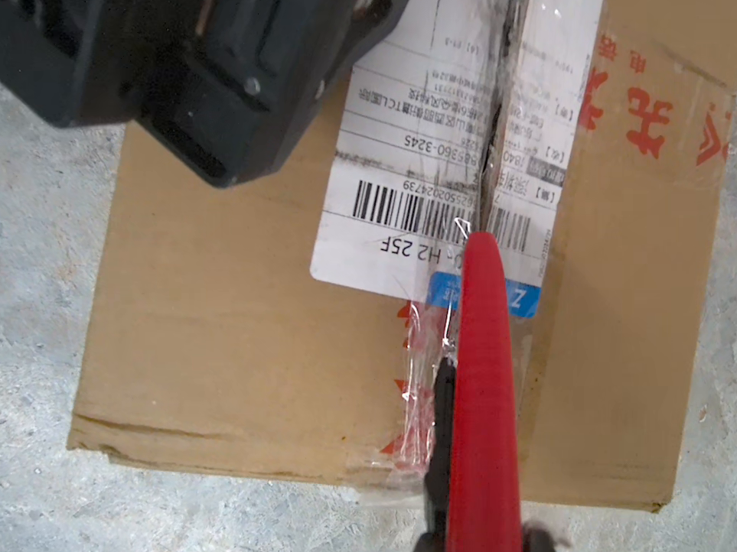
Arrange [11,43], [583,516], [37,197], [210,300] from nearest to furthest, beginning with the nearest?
[11,43], [210,300], [37,197], [583,516]

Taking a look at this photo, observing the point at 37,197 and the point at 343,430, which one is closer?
the point at 343,430

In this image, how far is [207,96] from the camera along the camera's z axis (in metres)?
0.11

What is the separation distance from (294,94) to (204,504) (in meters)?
0.24

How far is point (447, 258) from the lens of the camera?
0.546ft

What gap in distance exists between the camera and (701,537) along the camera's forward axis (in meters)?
0.33

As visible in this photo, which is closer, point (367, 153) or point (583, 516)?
point (367, 153)

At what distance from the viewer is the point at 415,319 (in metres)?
0.17

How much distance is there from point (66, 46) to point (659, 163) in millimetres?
173

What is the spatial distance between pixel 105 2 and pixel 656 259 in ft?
0.57

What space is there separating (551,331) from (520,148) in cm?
5.9

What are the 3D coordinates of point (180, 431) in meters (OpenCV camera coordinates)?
(-0.052, 0.042, 0.162)

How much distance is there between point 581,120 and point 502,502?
133mm

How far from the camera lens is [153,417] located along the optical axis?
0.532ft

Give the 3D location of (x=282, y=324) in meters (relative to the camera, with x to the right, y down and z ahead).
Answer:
(-0.024, 0.014, 0.163)

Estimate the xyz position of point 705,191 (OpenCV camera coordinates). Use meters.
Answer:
(0.130, -0.030, 0.179)

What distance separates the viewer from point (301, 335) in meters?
0.16

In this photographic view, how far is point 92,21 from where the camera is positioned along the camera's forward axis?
0.299 ft

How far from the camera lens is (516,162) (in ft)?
0.53

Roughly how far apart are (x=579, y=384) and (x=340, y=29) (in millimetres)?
134

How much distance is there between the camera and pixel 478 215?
0.17m

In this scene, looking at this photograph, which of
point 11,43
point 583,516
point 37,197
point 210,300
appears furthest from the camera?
point 583,516
